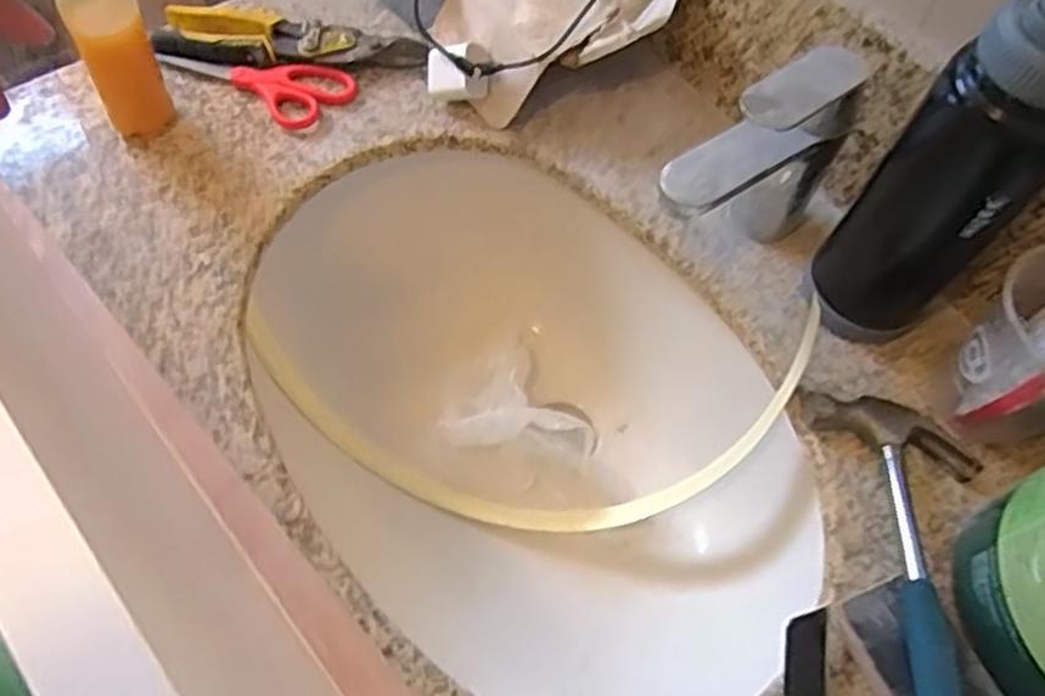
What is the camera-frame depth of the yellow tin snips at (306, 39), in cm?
70.3
